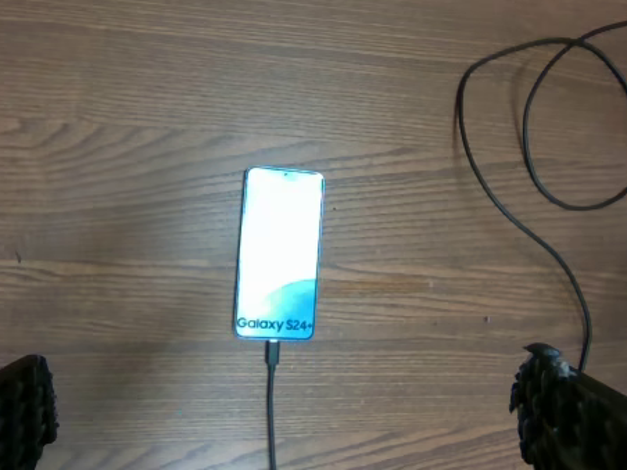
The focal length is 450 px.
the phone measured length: 15.6 cm
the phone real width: 7.5 cm
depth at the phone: 42.0 cm
